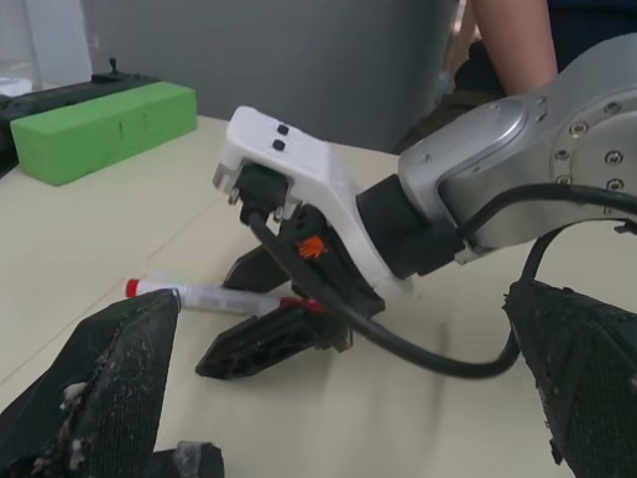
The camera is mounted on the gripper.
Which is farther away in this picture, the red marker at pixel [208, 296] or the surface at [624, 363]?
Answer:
the red marker at pixel [208, 296]
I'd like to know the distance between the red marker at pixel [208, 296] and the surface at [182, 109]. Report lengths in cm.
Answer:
about 35.5 centimetres
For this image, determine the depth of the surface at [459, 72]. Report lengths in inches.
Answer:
about 33.0 inches
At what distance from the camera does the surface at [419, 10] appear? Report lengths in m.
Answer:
about 0.874 metres
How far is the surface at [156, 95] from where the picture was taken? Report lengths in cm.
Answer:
about 54.6 centimetres
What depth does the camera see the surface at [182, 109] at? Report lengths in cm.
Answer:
about 57.4 centimetres
